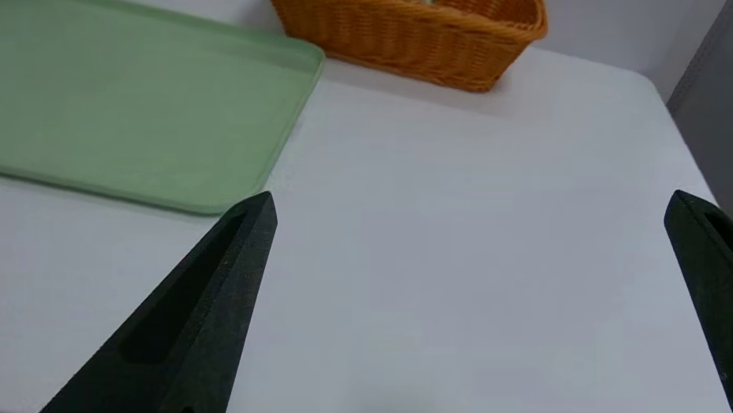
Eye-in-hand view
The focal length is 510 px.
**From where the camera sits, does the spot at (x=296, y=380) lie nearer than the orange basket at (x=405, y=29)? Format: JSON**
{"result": true}

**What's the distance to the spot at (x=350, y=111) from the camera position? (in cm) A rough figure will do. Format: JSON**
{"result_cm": 48}

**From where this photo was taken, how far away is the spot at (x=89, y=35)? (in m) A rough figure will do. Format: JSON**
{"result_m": 0.51}

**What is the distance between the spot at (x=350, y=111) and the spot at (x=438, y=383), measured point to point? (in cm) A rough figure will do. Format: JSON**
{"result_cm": 28}

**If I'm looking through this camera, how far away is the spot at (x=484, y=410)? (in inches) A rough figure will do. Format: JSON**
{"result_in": 11}

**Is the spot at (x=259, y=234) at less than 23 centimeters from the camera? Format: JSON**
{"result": true}

